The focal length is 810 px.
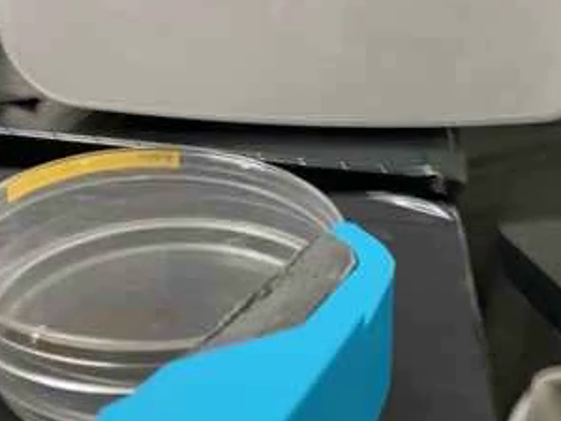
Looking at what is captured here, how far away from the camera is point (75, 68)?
360 millimetres

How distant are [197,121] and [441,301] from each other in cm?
18.3

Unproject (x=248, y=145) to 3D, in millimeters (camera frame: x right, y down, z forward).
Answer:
(-14, -29, 367)

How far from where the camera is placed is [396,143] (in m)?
0.374

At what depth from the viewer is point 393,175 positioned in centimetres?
34.3

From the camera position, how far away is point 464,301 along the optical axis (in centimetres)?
24.4

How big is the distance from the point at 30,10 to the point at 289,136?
0.118 metres

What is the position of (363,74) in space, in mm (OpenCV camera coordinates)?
(37, -62, 369)

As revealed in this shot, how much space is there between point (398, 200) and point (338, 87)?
0.083m

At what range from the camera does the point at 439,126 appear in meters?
0.394

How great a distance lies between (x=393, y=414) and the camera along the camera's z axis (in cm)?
19.7

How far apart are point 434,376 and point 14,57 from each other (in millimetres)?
233

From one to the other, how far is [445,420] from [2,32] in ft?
0.816

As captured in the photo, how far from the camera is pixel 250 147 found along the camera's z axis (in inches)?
14.44

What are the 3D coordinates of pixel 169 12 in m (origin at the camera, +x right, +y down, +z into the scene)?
(-0.046, -0.084, 0.351)

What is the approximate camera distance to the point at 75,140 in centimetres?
36.1

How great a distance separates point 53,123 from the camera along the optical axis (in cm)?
37.9
